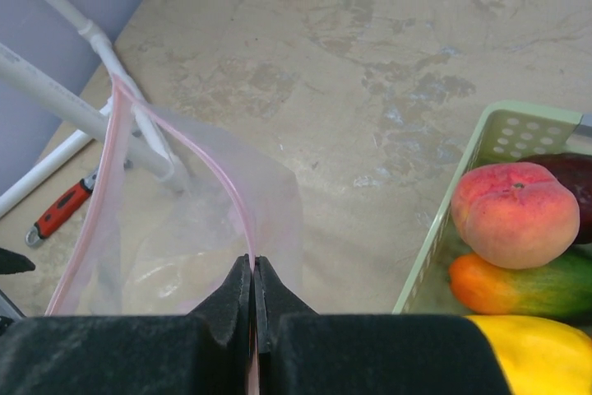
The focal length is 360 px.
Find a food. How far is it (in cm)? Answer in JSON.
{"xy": [515, 210], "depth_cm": 23.5}
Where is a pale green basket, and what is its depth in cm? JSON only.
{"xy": [523, 129], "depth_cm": 30.5}
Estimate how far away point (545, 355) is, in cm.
24.3
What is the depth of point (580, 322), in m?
0.268
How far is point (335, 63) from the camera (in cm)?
47.1
